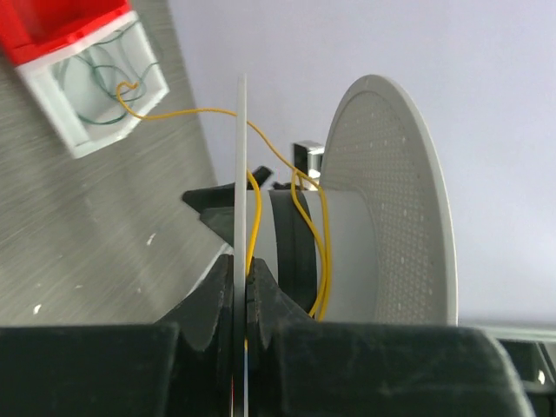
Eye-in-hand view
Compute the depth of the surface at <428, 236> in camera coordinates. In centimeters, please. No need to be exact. 13 cm from the camera.
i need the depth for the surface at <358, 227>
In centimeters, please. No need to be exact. I'd say 18 cm.
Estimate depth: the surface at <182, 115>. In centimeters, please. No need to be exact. Looks like 75 cm.
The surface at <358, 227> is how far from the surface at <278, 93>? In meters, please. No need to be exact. Close to 0.65 m.
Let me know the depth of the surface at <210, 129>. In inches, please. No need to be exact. Its depth is about 33 in.
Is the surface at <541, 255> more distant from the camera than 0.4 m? yep
